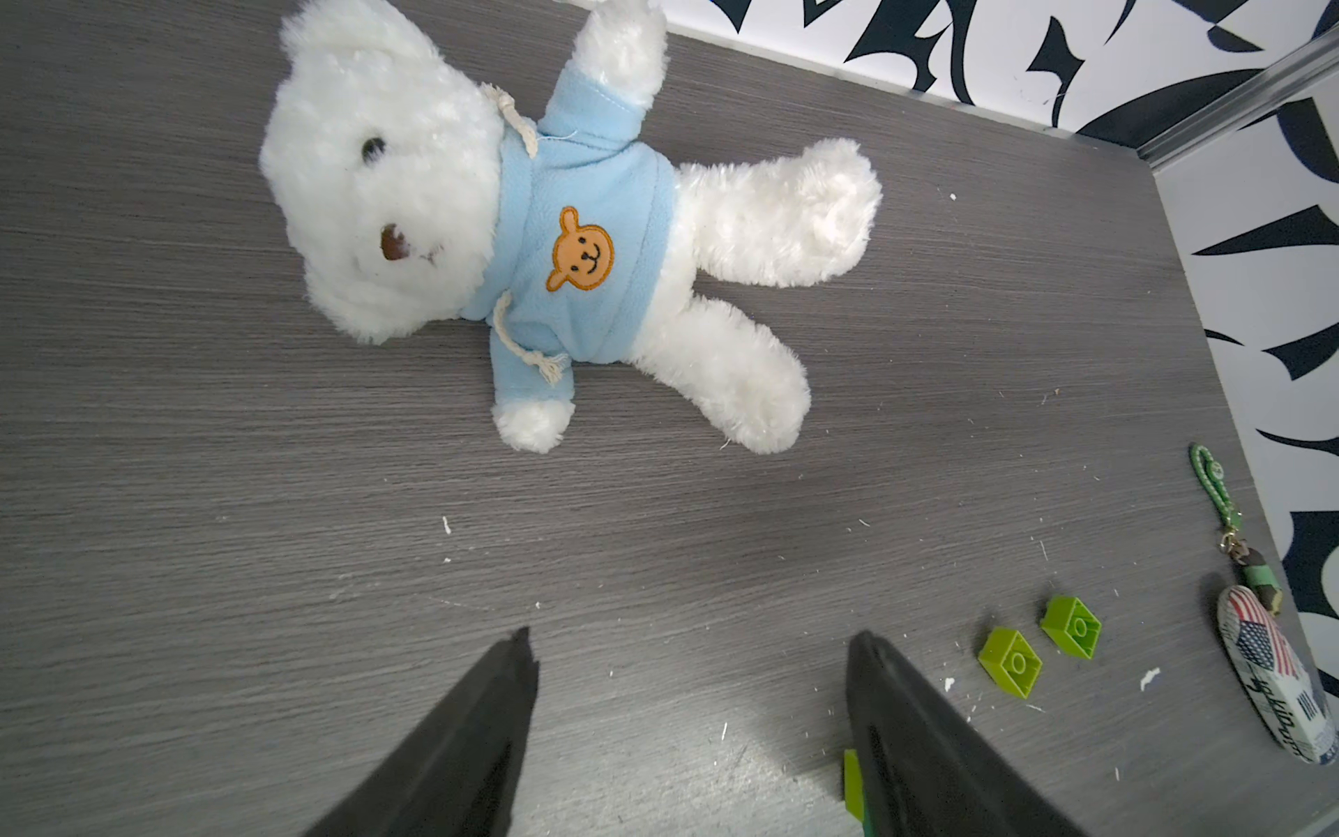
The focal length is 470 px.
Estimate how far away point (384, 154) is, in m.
0.192
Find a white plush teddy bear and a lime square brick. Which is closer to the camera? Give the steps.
White plush teddy bear: at (457, 210), depth ≈ 20.4 cm
Lime square brick: at (1011, 660), depth ≈ 35.0 cm
Comparison: 20.4 < 35.0
Answer: white plush teddy bear
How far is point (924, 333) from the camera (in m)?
0.428
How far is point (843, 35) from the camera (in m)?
0.466
